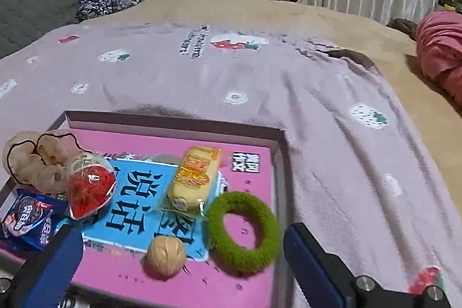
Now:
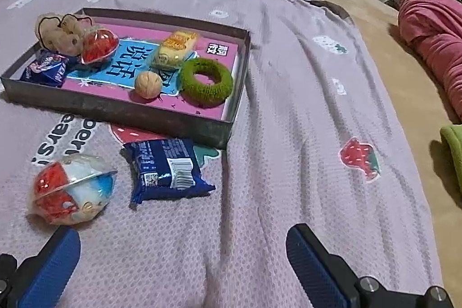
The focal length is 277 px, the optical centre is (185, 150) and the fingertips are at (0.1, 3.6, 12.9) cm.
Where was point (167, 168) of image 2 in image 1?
out of view
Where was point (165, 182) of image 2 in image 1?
out of view
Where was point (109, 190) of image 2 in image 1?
out of view
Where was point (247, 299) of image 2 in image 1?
out of view
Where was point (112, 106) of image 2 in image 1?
[125, 300]
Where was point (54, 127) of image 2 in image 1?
out of view
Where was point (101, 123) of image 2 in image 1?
out of view
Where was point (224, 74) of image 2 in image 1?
[267, 223]
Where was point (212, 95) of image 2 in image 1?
[255, 264]
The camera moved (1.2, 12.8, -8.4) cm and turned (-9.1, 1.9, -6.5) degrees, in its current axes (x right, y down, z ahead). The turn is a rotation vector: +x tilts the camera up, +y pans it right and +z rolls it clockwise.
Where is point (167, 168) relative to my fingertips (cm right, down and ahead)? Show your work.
Same point in image 1: out of view, so can't triangulate
Estimated depth ~ 22.9 cm
Right of the camera = (x - centre x) * depth / focal length = (167 - 185) * 22.9 / 277 = -1.5 cm
Down from the camera = (y - centre y) * depth / focal length = (168 - 150) * 22.9 / 277 = 1.5 cm
Offset = (right, down, depth) - fingertips = (-1.5, 1.5, 22.9) - (0.1, 3.6, 12.9) = (-1.6, -2.1, 10.0) cm
If I closed now, would that point be between the fingertips? no
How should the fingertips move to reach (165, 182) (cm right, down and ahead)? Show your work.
Same point in image 1: out of view, so can't triangulate
Estimated depth ~ 22.3 cm
Right of the camera = (x - centre x) * depth / focal length = (165 - 185) * 22.3 / 277 = -1.6 cm
Down from the camera = (y - centre y) * depth / focal length = (182 - 150) * 22.3 / 277 = 2.6 cm
Offset = (right, down, depth) - fingertips = (-1.6, 2.6, 22.3) - (0.1, 3.6, 12.9) = (-1.7, -1.0, 9.4) cm
If I closed now, would that point be between the fingertips? no
